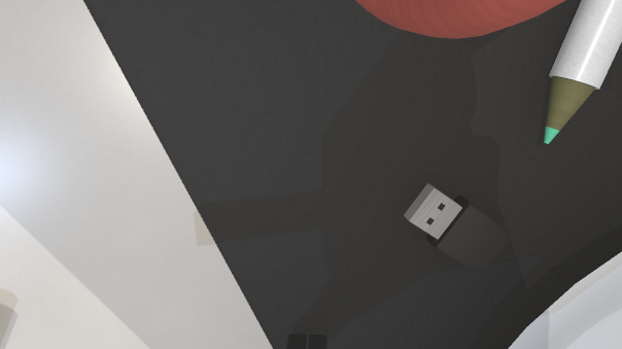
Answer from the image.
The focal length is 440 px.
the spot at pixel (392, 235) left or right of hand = right
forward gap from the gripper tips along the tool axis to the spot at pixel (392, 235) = 6 mm
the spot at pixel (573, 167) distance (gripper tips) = 100 mm
